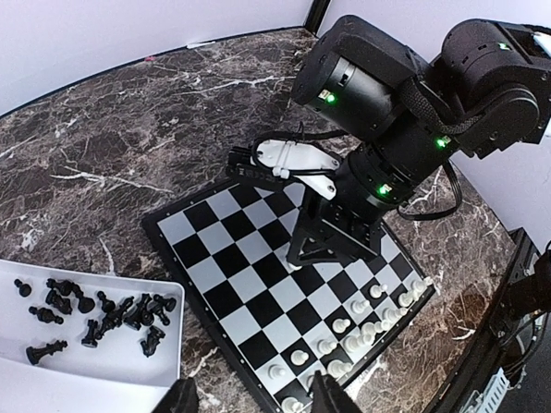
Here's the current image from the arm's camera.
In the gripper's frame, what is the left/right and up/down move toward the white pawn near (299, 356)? right: 5.0 centimeters and down: 16.4 centimeters
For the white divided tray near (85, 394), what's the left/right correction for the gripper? left: 16.5 centimeters
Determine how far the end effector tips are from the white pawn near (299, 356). ~23.7 centimeters
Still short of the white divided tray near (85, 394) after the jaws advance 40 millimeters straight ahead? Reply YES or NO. YES
